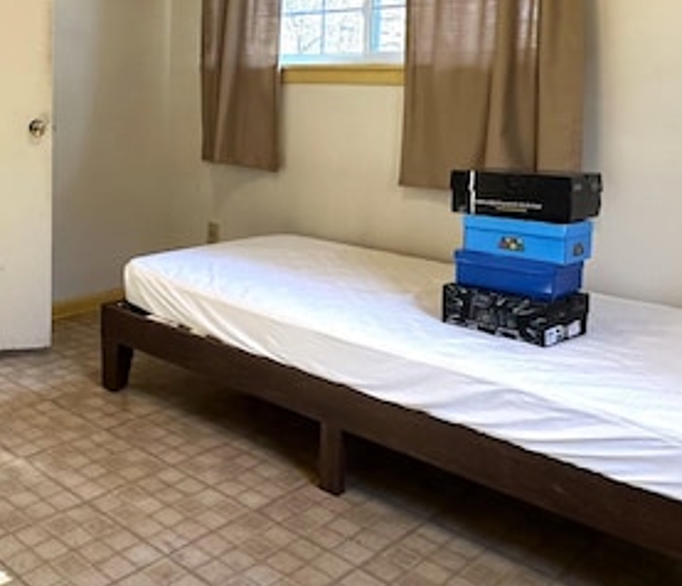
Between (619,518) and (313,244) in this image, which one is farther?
(313,244)

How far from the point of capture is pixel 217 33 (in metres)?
3.51

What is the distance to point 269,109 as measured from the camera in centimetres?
343

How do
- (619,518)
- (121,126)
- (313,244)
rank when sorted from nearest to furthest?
1. (619,518)
2. (313,244)
3. (121,126)

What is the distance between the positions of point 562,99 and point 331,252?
1.04 m

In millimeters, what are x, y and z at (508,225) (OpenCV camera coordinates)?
(437, -195, 2123)

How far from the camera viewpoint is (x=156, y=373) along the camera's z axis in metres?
3.11

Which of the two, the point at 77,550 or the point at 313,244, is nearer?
the point at 77,550

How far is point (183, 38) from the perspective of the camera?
3.83 metres

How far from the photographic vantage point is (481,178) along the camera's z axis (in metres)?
2.15

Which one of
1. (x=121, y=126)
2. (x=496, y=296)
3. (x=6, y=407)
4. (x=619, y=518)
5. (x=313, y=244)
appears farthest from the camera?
(x=121, y=126)

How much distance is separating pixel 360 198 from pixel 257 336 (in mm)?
1140

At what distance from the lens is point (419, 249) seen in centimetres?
317

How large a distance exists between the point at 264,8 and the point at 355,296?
162 cm

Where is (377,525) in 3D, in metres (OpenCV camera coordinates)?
(0.08, 0.59, 2.18)

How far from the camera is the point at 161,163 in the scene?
404cm

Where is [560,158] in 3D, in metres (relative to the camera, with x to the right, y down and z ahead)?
(0.71, -0.46, 2.60)

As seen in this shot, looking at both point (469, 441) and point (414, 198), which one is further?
point (414, 198)

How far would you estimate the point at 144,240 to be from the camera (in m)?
4.07

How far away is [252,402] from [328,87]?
1372mm

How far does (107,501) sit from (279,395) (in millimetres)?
555

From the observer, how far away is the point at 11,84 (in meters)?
2.95

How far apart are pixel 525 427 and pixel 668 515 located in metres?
0.31
